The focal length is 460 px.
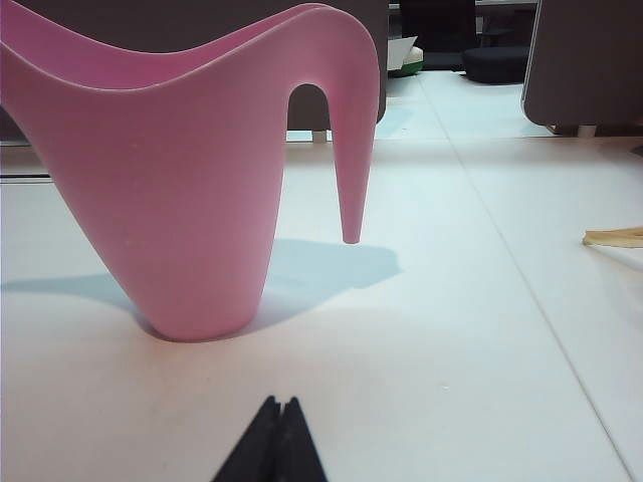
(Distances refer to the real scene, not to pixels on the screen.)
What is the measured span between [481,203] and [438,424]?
31.4 centimetres

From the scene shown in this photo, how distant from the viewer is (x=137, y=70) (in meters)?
0.306

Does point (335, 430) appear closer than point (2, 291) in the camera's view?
Yes

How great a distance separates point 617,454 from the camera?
0.812 ft

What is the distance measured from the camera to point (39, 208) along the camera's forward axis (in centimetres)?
55.0

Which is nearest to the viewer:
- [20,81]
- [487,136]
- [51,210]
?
[20,81]

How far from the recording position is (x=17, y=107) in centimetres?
21.3

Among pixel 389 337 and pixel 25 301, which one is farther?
pixel 25 301

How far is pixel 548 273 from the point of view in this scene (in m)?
0.396

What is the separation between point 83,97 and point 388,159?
49.5 centimetres

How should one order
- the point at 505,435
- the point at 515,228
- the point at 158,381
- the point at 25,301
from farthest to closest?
the point at 515,228
the point at 25,301
the point at 158,381
the point at 505,435

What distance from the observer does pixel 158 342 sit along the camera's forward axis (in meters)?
0.338

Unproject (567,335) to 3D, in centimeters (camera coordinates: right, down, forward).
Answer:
(17.2, 6.9, 32.9)

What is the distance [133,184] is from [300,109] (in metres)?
0.489

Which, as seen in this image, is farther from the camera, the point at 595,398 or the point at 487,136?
the point at 487,136

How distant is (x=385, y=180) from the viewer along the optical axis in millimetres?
590

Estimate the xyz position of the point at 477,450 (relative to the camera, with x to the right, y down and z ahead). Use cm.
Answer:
(8.3, 11.6, 25.3)

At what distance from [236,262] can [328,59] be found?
0.445 ft

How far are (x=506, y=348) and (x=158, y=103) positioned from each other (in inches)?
10.58

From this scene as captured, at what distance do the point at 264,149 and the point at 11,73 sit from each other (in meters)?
0.119

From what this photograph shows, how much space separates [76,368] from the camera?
1.048 feet

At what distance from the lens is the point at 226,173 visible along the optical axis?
0.246 metres

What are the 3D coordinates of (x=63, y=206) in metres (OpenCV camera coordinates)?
(-0.318, -0.040, 0.554)
